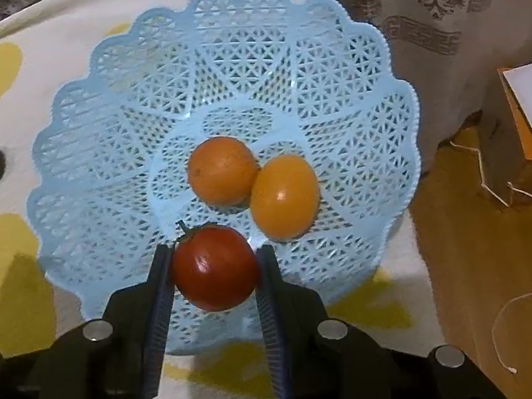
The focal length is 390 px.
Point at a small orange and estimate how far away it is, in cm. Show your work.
Location: (287, 193)
Endpoints: (285, 154), (285, 240)
Size in pixels = 240 - 154 = 86 px
Physical size ≈ 4.3 cm
Depth = focal length × physical size / size in pixels = 390 × 4.3 / 86 = 19.5 cm
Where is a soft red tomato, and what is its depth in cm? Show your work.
Location: (217, 272)
Endpoints: (184, 237), (246, 299)
Size in pixels = √((246 - 184)² + (299 - 237)²) = 88 px
Physical size ≈ 2.7 cm
Depth = focal length × physical size / size in pixels = 390 × 2.7 / 88 = 12.0 cm
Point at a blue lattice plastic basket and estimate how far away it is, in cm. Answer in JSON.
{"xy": [259, 67], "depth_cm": 25.1}
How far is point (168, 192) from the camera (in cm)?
24.2
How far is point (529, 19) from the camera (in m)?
0.557
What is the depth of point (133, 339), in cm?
7.9
